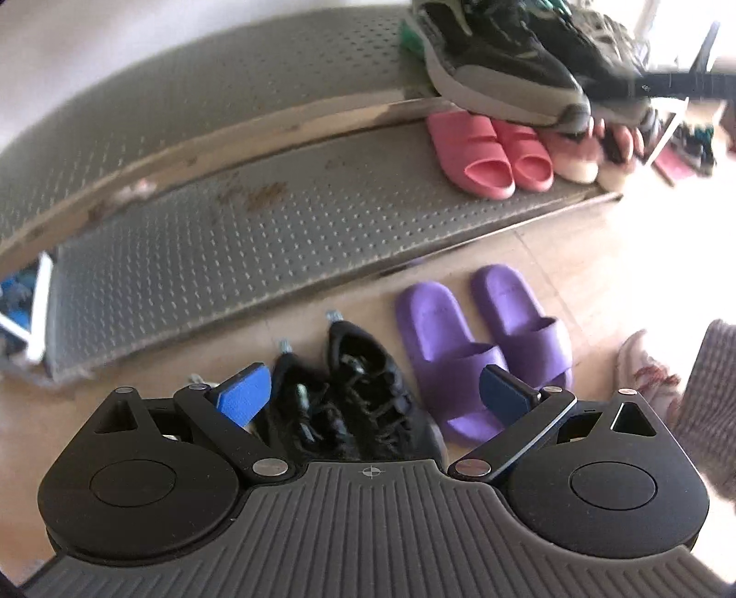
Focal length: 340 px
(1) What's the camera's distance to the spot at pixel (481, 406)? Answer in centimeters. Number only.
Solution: 37.8
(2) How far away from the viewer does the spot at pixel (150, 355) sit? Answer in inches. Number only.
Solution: 17.2
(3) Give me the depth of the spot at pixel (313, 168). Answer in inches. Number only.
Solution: 21.8
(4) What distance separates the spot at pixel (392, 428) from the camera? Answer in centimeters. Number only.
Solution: 34.8
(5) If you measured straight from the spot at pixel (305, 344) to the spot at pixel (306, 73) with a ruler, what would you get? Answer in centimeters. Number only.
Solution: 33.8
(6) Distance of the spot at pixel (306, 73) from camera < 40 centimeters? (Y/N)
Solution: Y
